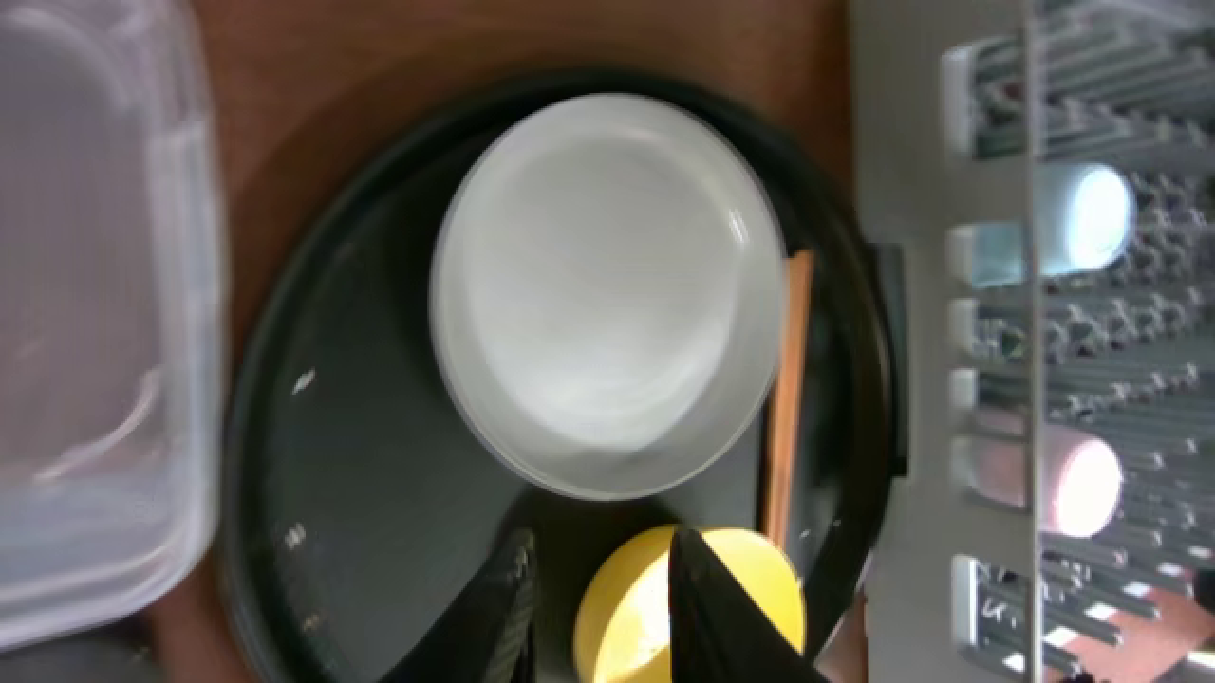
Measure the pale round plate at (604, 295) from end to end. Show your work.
Physical size ≈ 18.9 cm
Endpoints: (608, 93), (608, 499)
Size in pixels = 499 − 93 = 406 px
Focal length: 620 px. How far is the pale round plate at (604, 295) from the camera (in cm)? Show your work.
Depth = focal length × physical size / size in pixels = 620 × 18.9 / 406 = 28.9 cm
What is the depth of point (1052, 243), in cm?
32.4
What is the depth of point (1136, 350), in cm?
53.6
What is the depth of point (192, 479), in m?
0.222
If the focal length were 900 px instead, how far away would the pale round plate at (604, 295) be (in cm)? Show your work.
Depth = focal length × physical size / size in pixels = 900 × 18.9 / 406 = 41.9 cm
